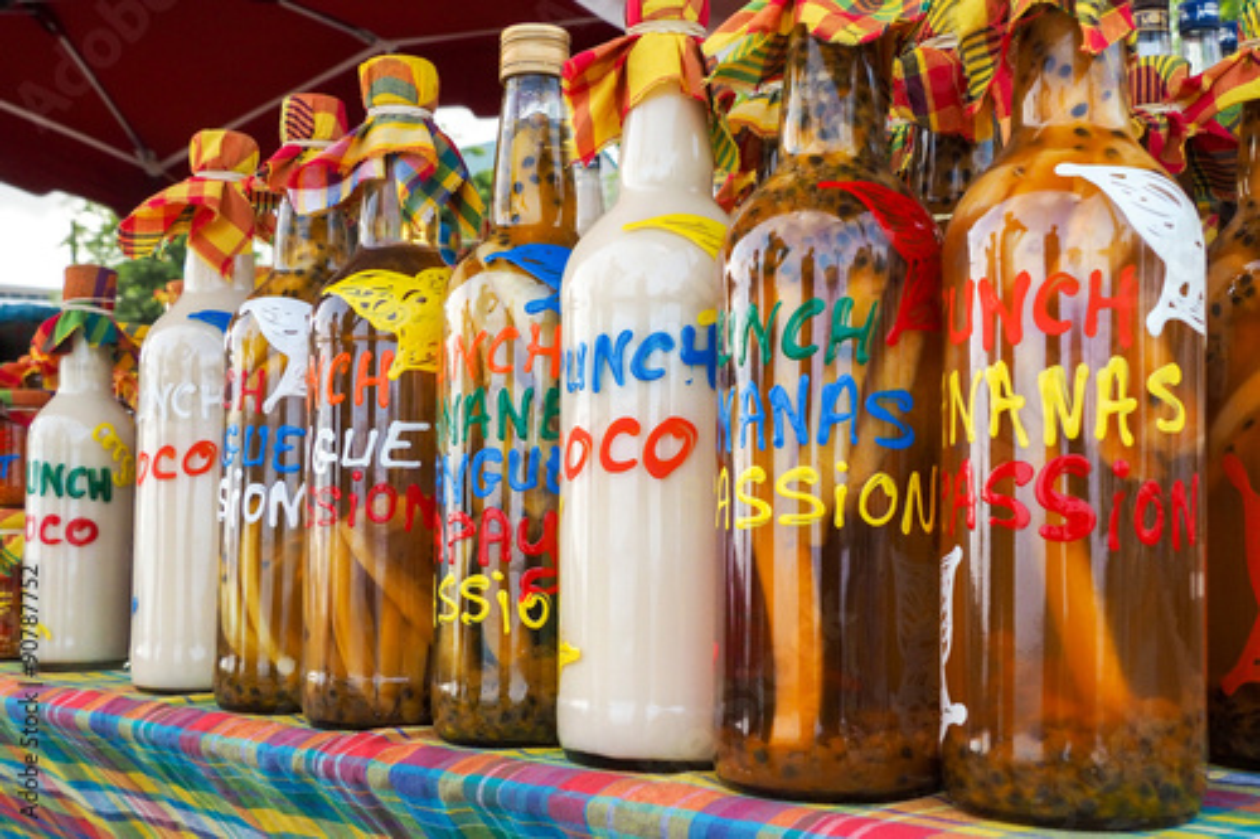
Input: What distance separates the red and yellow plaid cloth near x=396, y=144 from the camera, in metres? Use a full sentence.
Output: Along the camera's viewing axis, the red and yellow plaid cloth near x=396, y=144 is 0.950 m out.
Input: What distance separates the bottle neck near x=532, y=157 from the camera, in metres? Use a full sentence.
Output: Along the camera's viewing axis, the bottle neck near x=532, y=157 is 0.908 m out.
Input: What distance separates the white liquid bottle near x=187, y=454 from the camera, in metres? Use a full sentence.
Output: Along the camera's viewing axis, the white liquid bottle near x=187, y=454 is 1.044 m out.
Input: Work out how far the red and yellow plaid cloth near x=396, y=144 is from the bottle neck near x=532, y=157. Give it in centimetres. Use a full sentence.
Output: As the crow flies, the red and yellow plaid cloth near x=396, y=144 to the bottle neck near x=532, y=157 is 7.9 cm.
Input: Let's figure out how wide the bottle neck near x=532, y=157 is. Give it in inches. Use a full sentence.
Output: Width-wise, the bottle neck near x=532, y=157 comes in at 1.2 in.
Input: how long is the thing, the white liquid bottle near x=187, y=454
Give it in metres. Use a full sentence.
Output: At full length, the white liquid bottle near x=187, y=454 measures close to 0.290 m.
